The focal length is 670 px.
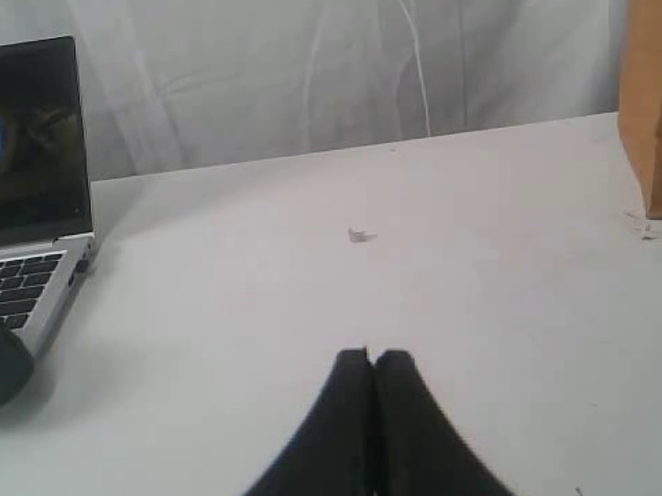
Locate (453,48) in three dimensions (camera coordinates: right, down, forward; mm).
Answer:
(144, -234, 778)

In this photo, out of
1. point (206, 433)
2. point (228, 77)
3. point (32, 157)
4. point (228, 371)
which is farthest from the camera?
point (228, 77)

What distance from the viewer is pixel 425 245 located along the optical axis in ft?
1.87

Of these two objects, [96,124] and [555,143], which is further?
[96,124]

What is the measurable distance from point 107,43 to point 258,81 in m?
0.18

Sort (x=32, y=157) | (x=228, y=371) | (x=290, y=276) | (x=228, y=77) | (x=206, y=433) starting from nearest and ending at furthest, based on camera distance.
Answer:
(x=206, y=433), (x=228, y=371), (x=290, y=276), (x=32, y=157), (x=228, y=77)

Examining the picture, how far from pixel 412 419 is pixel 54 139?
627mm

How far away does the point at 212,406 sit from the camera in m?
0.45

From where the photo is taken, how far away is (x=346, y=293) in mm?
529

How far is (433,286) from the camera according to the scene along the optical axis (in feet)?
1.71

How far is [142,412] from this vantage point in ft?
1.49

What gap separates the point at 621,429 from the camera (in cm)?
38.0

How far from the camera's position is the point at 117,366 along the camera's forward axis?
0.50m

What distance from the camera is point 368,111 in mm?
825

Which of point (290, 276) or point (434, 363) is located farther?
point (290, 276)

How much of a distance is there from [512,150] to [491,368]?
12.81 inches

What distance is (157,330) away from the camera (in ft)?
1.73

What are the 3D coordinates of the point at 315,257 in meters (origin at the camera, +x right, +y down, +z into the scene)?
(-0.013, 0.008, 0.579)

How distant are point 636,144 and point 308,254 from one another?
30.3 cm

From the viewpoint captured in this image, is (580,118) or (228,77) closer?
(580,118)

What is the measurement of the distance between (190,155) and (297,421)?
526mm

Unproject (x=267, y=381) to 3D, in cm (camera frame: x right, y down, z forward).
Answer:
(-4.2, 8.9, 46.0)

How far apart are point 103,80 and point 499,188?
1.626 ft
